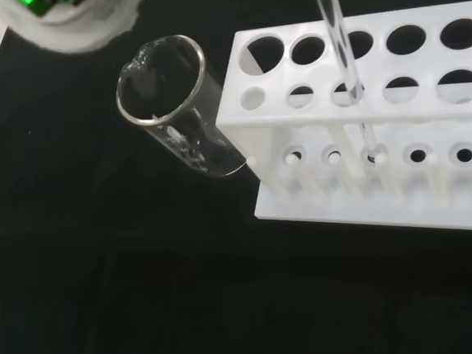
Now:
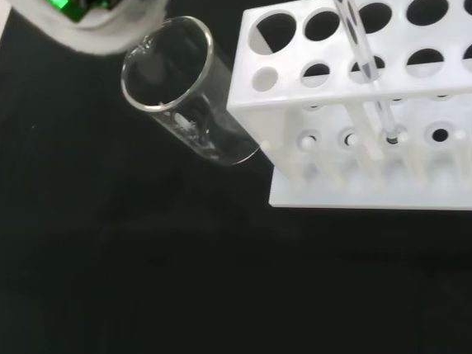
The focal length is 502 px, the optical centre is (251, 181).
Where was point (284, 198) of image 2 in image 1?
[269, 211]
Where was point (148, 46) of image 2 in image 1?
[143, 62]
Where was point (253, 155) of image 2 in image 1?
[241, 168]
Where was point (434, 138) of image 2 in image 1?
[412, 158]
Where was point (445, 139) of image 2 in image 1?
[422, 160]
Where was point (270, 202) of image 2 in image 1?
[255, 214]
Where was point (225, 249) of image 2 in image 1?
[211, 258]
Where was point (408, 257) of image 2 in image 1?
[383, 271]
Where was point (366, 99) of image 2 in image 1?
[347, 122]
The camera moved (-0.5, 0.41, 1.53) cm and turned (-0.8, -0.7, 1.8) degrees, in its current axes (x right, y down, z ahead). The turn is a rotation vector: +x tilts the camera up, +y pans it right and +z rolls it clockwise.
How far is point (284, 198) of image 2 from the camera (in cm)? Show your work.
Match in image 1: (269, 211)
Lens distortion: small
Corrected for the turn = (269, 211) rotated by (0.8, 0.7, -1.8) degrees = (276, 203)
Parallax in x = 276 - 284 = -8 px, too small to triangulate
Depth ~ 35.2 cm
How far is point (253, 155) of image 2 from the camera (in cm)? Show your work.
Match in image 1: (241, 168)
Lens distortion: small
Corrected for the turn = (241, 168) rotated by (0.8, 0.7, -1.8) degrees = (247, 161)
Parallax in x = 247 - 253 = -6 px, too small to triangulate
Depth ~ 38.2 cm
